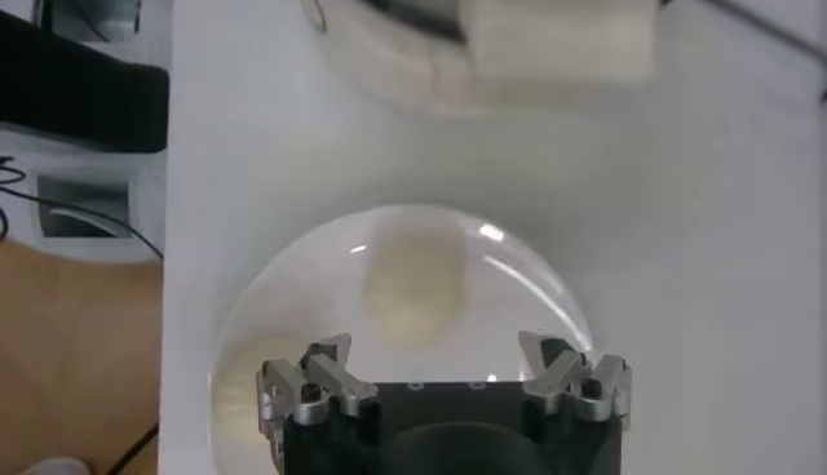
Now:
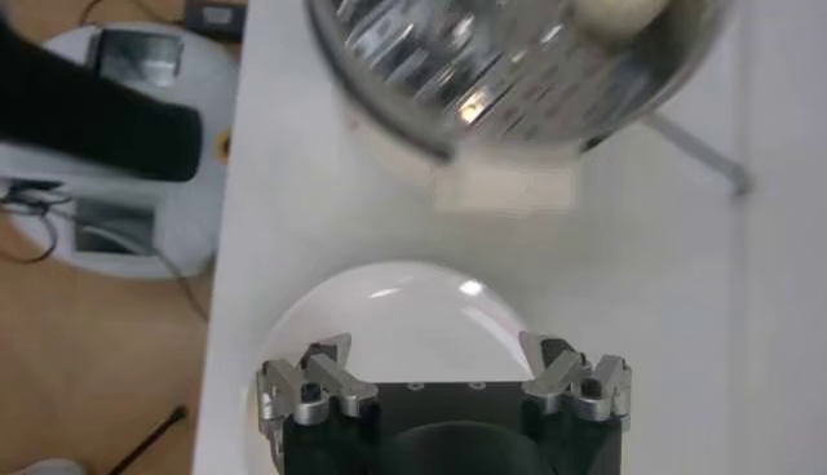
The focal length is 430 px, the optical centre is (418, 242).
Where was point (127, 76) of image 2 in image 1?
[86, 38]
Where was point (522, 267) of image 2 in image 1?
[554, 206]
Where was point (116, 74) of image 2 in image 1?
[72, 34]
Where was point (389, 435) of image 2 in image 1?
on the gripper
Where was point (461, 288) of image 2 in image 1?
[481, 231]
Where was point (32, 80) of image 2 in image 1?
out of view
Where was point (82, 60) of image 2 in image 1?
[28, 16]
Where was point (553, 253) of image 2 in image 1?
[592, 186]
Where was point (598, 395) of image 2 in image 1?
on the gripper
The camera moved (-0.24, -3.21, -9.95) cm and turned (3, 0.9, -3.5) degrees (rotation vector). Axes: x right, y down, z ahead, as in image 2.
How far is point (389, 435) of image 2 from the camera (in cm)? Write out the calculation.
Match in image 1: it moves with the camera, so can't triangulate
Depth ~ 13.4 cm
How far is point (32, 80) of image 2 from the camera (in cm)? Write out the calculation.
Match in image 1: out of view, so can't triangulate
Depth ~ 65.5 cm
